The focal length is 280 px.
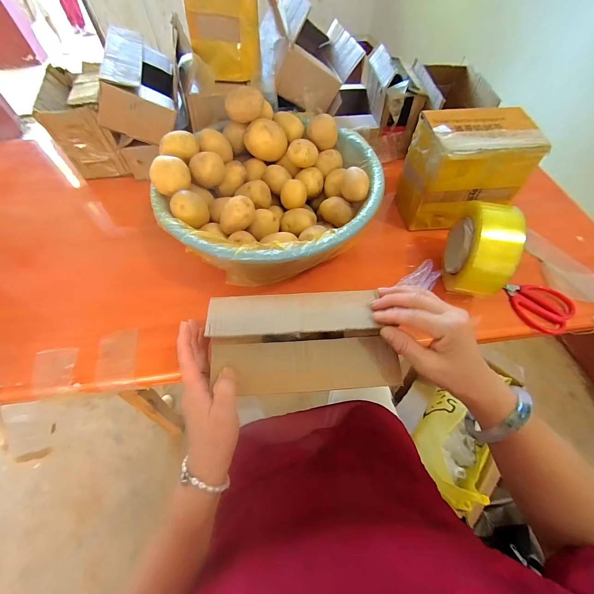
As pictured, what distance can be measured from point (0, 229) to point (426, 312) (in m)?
0.710

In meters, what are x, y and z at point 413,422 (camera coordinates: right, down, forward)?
(0.301, 0.322, 0.724)

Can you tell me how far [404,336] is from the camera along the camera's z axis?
0.924ft

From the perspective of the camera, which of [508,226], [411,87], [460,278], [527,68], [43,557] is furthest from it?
[527,68]

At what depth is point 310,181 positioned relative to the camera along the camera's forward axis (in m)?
0.455

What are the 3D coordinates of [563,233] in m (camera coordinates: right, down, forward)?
(0.476, -0.114, 0.502)

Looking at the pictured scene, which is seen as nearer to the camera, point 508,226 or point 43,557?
point 508,226

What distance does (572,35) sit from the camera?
922 mm

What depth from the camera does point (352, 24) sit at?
173.7cm

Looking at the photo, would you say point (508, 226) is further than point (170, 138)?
No

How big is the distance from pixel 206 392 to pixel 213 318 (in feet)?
0.254

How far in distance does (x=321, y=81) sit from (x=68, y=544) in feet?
4.414

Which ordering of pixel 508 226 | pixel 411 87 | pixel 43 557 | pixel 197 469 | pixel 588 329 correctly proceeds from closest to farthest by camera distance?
pixel 197 469 < pixel 508 226 < pixel 588 329 < pixel 411 87 < pixel 43 557

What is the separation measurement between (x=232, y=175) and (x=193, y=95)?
0.175 meters

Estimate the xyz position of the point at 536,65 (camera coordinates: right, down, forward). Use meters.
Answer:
(0.891, -0.863, 1.048)

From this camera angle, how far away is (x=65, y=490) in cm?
88.7

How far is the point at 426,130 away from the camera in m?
0.419

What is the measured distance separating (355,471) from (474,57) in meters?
1.693

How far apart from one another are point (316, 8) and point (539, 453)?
2422 mm

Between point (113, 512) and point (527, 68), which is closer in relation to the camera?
point (113, 512)

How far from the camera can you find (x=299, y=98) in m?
0.504

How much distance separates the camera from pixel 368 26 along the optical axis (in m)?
1.708

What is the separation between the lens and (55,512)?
0.859 metres
